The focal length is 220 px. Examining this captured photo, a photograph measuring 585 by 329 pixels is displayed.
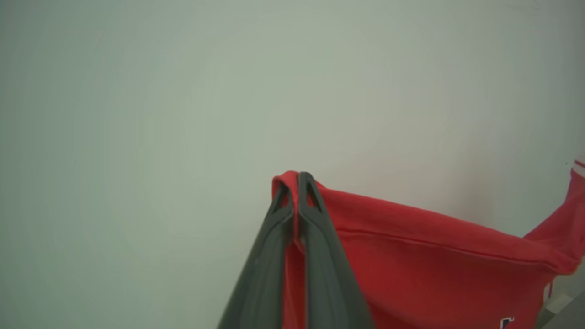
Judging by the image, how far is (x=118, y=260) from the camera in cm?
19.8

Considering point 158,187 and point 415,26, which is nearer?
point 158,187

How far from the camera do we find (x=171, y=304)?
0.708ft

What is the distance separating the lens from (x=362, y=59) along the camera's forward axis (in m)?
0.380

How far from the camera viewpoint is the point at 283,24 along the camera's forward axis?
354 millimetres

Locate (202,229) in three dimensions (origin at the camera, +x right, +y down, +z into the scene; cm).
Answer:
(-8.6, 7.1, 21.8)

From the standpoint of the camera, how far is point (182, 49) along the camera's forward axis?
12.44 inches

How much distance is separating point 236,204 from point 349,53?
309 mm

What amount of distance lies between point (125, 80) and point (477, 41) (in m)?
0.617

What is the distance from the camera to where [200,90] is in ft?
1.046

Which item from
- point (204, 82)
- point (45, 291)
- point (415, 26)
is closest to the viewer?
point (45, 291)

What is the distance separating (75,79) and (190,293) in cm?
29.9

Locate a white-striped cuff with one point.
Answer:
[577,170]

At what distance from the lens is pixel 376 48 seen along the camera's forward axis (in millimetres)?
389

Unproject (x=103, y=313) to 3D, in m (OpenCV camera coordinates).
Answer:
(-0.175, 0.147, 0.198)

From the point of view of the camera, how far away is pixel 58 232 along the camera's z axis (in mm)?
183

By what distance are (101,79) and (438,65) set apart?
1.773 feet

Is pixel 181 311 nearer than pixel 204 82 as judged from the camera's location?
Yes
